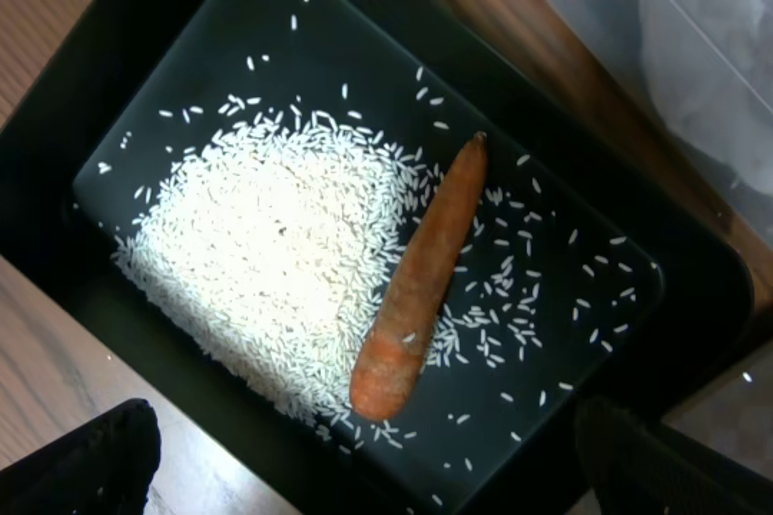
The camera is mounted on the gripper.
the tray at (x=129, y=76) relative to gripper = 109 mm to the left / 54 mm up / 159 mm forward.
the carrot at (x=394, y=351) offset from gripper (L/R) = 13 mm to the right.
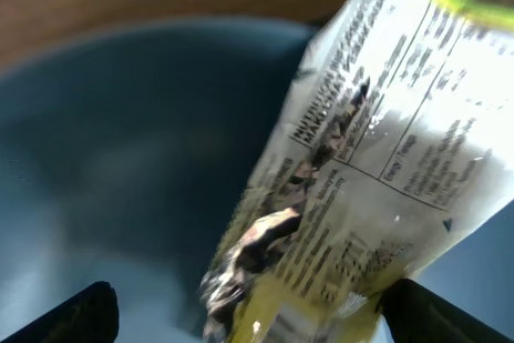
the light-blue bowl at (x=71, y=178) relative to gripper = 55 mm to the left / 22 mm up / 29 mm forward.
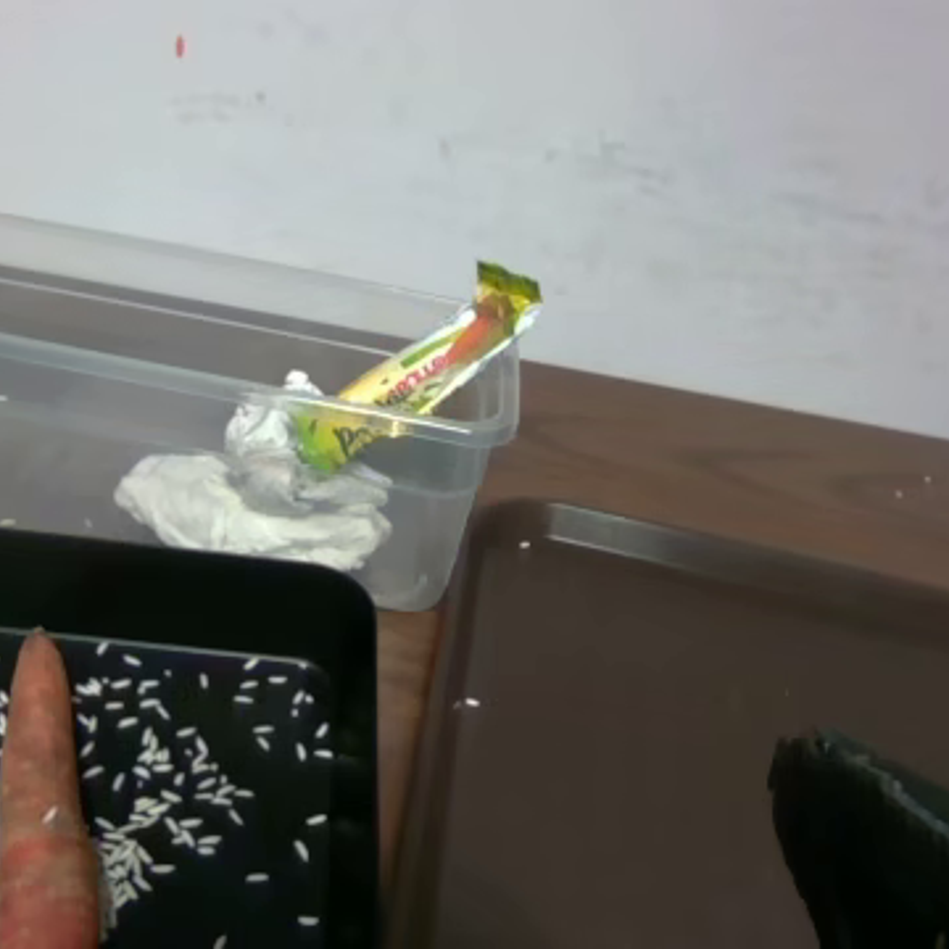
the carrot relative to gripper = 84 mm to the left / 116 mm down / 82 mm forward.
